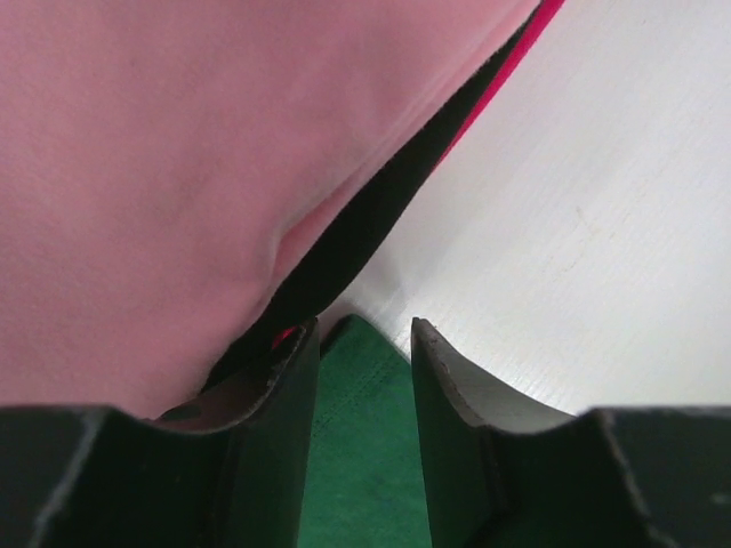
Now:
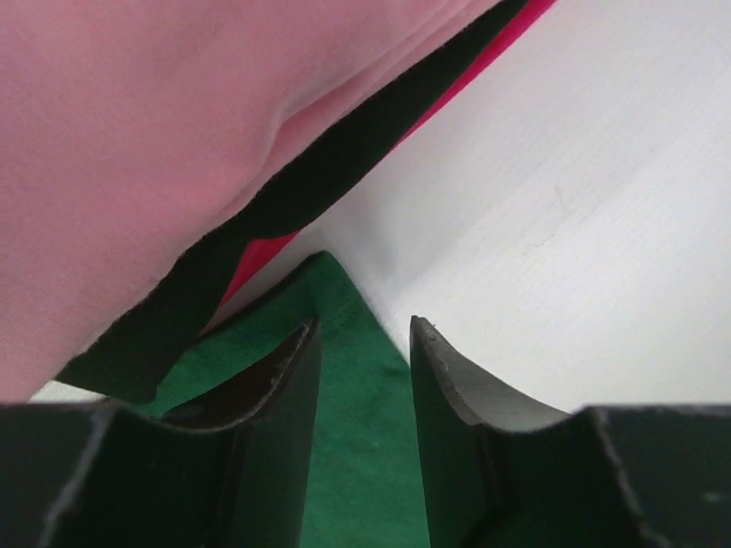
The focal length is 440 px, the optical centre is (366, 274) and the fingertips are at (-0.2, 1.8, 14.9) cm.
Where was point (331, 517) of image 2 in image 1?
out of view
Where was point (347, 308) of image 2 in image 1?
[384, 365]
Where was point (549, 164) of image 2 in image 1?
[567, 187]
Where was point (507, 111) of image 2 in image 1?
[512, 145]
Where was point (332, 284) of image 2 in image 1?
[366, 345]
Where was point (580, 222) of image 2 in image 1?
[609, 238]
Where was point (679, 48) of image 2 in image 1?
[684, 47]
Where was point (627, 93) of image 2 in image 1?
[636, 101]
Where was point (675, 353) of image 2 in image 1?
out of view
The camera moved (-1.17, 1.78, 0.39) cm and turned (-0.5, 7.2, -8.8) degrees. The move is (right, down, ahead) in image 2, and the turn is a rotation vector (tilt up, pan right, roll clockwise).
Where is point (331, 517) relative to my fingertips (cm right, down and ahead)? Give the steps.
Same point in image 1: out of view, so can't triangulate
Depth by eye ≈ 18.1 cm
Right of the camera ≈ -1.5 cm
Down from the camera ≈ 10.2 cm
Offset = (right, down, depth) - fingertips = (-1.5, 10.2, 18.1) - (-0.2, 1.8, 14.9) = (-1.3, 8.4, 3.2) cm
Between the fingers? no
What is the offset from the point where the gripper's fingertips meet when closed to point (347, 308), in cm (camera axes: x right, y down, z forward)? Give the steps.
Same point in image 1: (384, 365)
Lens distortion: small
With the camera's turn undone = (384, 365) rotated by (0.5, -7.2, 8.8) degrees = (315, 359)
Parallax in y = 359 - 308 = 51 px
Pixels from centre = 359 - 274 = 85 px
Depth = (focal length · move down - pixels from centre · move ahead) / parallax = (440 · 1.78 - 85 · 0.39) / 51 = (783.2 - 33.15) / 51 = 750.05 / 51 = 14.7 cm
Right of the camera = (x - centre x) · depth / focal length = (347 - 366) · 14.7 / 440 = -0.6 cm
Down from the camera = (y - centre y) · depth / focal length = (308 - 274) · 14.7 / 440 = 1.1 cm
Offset = (right, down, depth) - fingertips = (-0.6, 1.1, 14.7) - (-0.2, 1.8, 14.9) = (-0.4, -0.7, -0.2) cm
Between the fingers? yes
